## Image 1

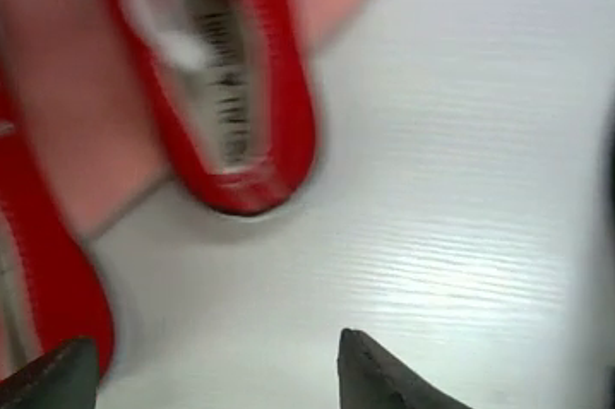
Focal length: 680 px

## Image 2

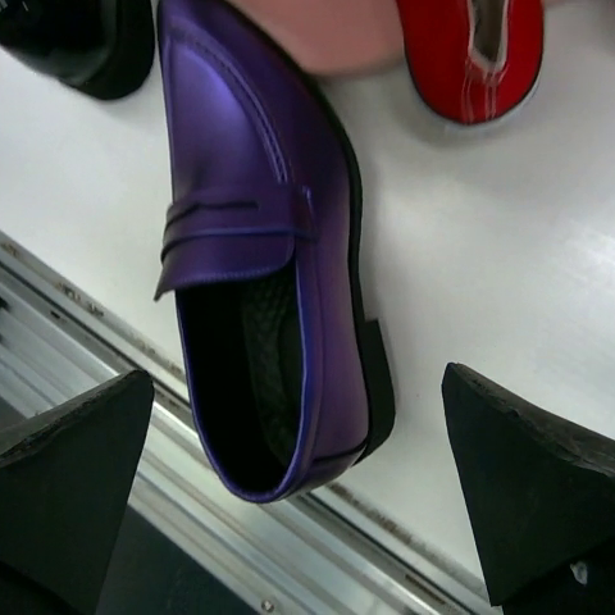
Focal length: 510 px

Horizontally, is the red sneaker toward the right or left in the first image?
left
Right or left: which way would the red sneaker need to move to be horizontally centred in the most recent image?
left
